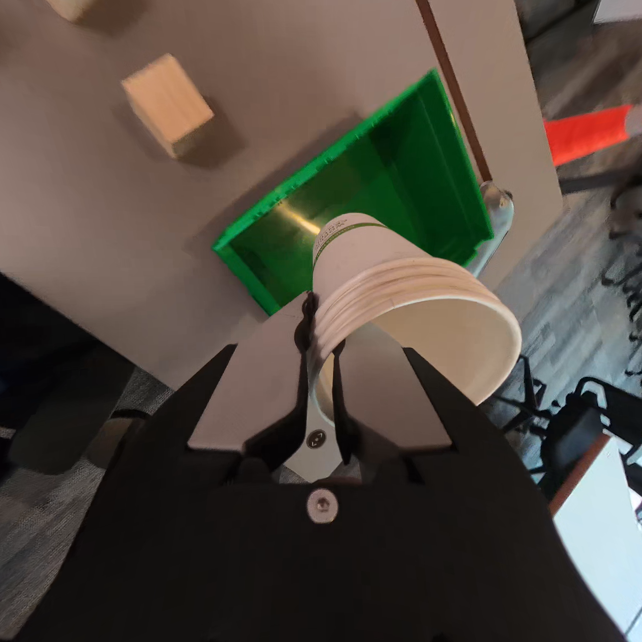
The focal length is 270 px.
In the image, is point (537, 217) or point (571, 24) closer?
point (537, 217)

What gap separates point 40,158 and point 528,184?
717mm

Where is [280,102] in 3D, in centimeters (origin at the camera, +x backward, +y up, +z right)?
(-32.0, 25.9, -4.9)

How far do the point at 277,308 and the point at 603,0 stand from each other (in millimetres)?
2471

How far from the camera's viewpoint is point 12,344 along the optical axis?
382 millimetres

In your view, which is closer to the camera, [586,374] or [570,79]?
[570,79]

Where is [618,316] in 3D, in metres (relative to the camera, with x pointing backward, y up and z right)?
(-2.395, 0.040, 2.642)

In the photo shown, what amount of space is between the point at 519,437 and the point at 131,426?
8.488ft

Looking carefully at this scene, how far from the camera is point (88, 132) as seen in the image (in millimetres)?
260

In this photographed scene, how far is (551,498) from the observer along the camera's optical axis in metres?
1.089

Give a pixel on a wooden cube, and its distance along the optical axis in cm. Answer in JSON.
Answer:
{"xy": [167, 107], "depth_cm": 24.0}

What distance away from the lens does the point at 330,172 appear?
0.359 metres

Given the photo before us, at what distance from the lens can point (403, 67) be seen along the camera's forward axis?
0.370 meters

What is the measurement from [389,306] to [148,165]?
0.323 metres

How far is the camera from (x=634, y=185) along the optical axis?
2001mm

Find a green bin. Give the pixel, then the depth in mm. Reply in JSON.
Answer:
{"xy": [399, 167], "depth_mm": 388}

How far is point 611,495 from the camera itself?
1.195m

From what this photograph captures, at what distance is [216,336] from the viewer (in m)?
0.348

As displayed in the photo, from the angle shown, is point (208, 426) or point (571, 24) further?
point (571, 24)
